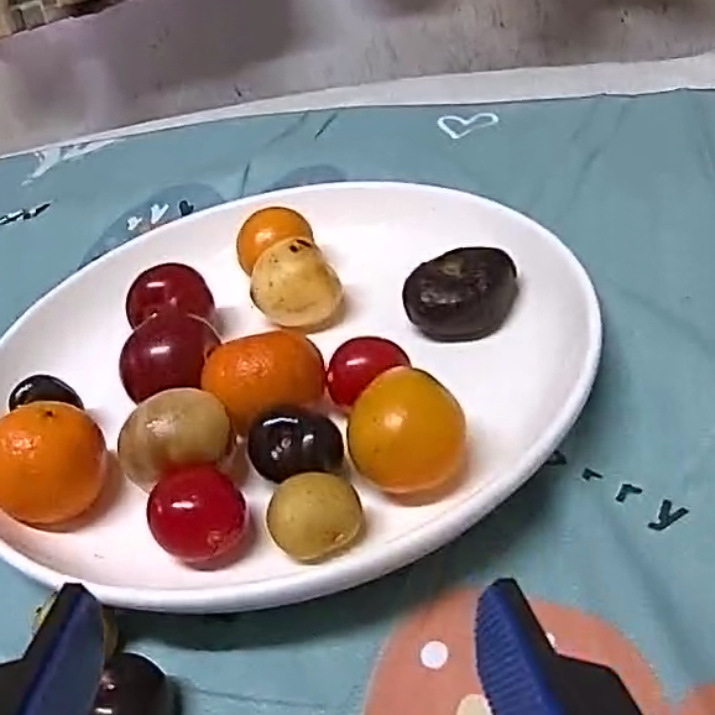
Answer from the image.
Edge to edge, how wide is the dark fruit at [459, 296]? 4.6 cm
